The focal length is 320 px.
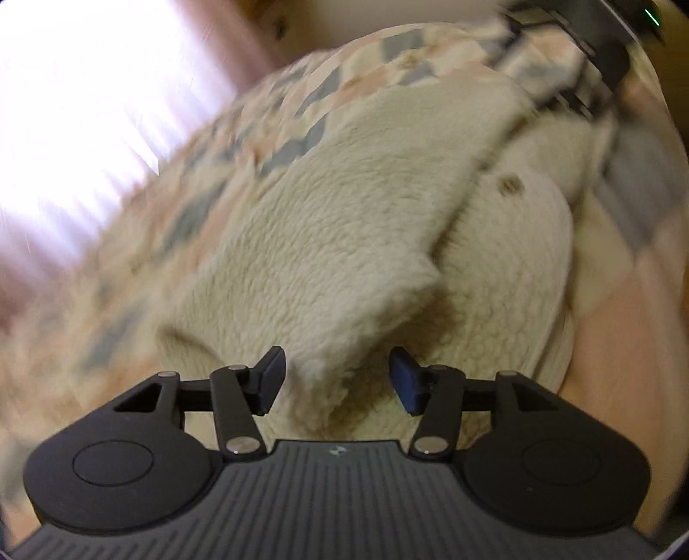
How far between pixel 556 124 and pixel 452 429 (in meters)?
0.286

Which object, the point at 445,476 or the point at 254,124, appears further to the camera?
the point at 254,124

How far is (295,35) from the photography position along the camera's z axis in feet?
5.895

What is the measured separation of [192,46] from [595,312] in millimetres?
2261

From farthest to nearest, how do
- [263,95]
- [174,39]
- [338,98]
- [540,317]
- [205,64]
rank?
[205,64] > [174,39] > [263,95] > [338,98] > [540,317]

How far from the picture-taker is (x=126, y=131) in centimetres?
139.0

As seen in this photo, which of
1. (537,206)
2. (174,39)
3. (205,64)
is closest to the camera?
(537,206)

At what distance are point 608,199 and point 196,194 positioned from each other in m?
0.662

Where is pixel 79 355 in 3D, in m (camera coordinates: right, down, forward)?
(-0.465, 0.143, 0.423)

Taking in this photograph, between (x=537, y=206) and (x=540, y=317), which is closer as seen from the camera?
(x=540, y=317)

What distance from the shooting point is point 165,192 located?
0.825 meters

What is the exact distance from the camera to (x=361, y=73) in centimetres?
66.6

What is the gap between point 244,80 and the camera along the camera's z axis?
1.823m

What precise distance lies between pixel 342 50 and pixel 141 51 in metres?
1.434

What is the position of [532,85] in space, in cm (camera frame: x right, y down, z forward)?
(27.9, -27.4, 33.8)

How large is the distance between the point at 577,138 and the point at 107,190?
1.981m

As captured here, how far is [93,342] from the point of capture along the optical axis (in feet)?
1.414

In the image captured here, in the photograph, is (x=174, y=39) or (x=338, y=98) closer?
(x=338, y=98)

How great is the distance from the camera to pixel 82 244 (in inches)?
54.80

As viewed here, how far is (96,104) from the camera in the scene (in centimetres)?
119.6

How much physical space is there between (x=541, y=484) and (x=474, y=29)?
1003mm

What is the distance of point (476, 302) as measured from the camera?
0.141 metres

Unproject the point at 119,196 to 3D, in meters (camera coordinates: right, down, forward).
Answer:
(-1.252, -0.454, 1.493)
